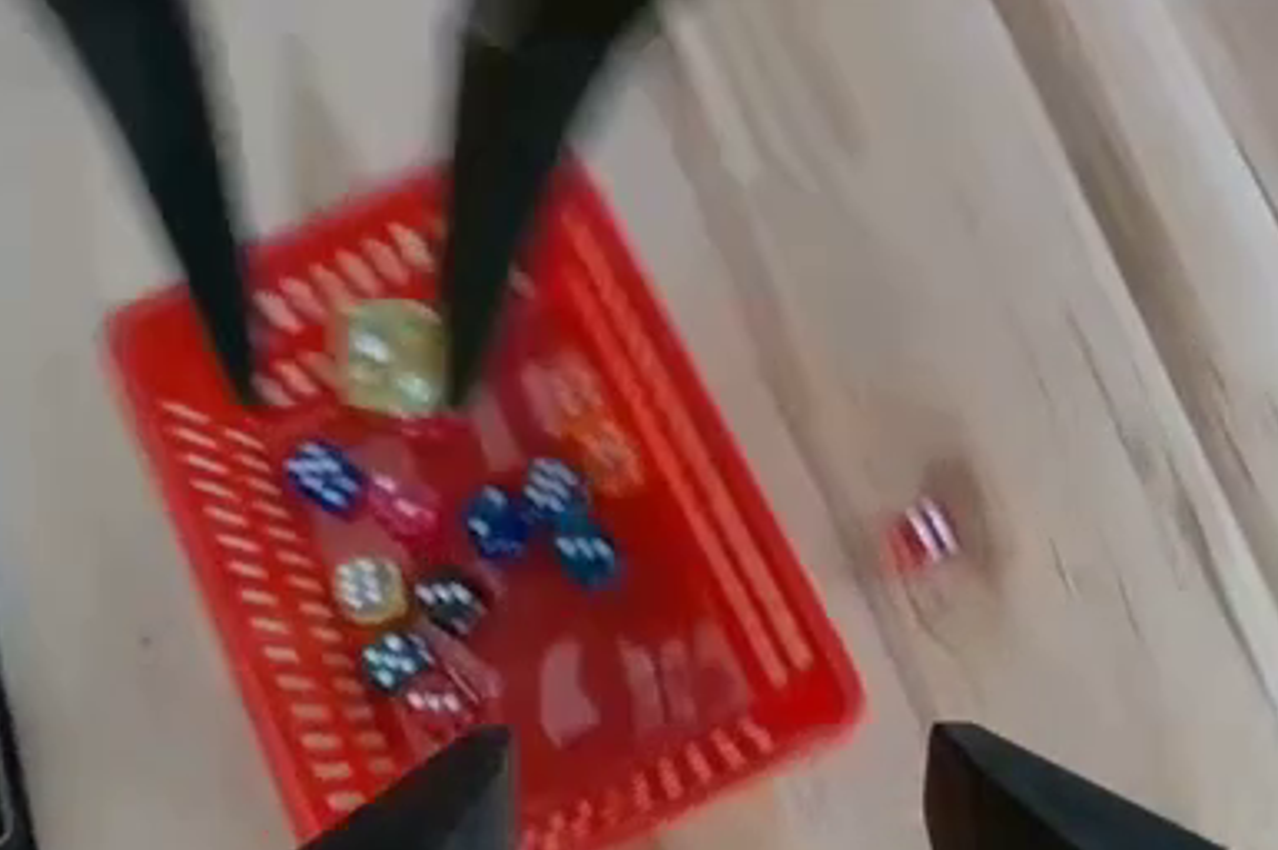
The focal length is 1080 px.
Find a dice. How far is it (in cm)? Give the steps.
Pixel: (323, 473)
Endpoints: (297, 449), (356, 507)
Size in pixels = sqrt((356 - 297)^2 + (507 - 449)^2) = 83 px
Actual size: about 2.1 cm
Depth = focal length * actual size / size in pixels = 1080 * 2.1 / 83 = 27.3 cm
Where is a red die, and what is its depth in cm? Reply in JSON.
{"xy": [403, 499], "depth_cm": 27.3}
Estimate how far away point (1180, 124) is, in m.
0.294
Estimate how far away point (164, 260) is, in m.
0.305
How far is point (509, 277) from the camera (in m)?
0.151
